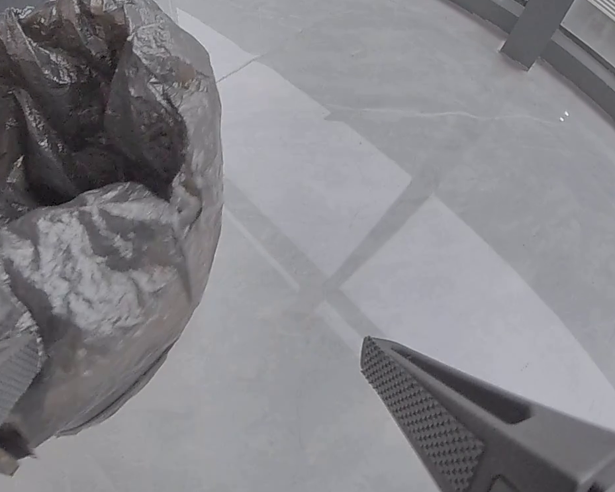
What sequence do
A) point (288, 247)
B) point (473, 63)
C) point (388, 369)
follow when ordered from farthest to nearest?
point (473, 63), point (288, 247), point (388, 369)

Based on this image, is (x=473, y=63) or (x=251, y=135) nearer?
(x=251, y=135)

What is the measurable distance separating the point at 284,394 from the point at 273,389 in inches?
0.45

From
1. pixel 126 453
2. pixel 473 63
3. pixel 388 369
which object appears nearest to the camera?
pixel 388 369

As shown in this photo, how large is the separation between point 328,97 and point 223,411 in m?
0.402

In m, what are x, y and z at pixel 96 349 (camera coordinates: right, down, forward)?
(-0.054, 0.030, 0.081)

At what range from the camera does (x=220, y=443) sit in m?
0.295

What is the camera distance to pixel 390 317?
36.7cm

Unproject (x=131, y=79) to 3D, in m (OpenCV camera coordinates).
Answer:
(-0.066, -0.064, 0.109)

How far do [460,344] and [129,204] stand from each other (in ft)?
1.220

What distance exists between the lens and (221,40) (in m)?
0.468

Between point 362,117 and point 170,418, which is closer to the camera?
point 170,418

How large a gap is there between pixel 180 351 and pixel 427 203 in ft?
1.052

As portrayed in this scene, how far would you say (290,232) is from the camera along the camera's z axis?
0.377m

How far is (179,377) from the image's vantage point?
1.004 ft

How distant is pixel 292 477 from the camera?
298 mm

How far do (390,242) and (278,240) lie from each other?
0.125 metres

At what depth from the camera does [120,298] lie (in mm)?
84

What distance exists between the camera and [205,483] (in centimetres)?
28.0

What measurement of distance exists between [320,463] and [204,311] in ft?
0.595

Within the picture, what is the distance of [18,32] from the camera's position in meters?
0.129

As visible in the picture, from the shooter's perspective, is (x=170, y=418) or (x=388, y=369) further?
(x=170, y=418)

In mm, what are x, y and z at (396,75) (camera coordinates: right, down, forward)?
(148, -250, 496)
